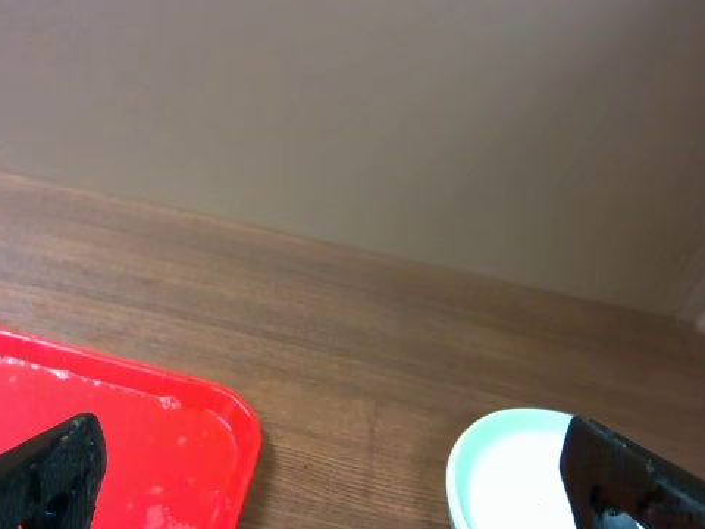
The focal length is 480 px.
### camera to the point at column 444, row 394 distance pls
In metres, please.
I'd estimate 0.413 m.

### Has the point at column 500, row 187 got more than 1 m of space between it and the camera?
no

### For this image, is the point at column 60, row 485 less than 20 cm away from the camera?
yes

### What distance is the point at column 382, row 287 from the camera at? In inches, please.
22.0 in or so.

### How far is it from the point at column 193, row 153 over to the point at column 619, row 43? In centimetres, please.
~50.9 cm

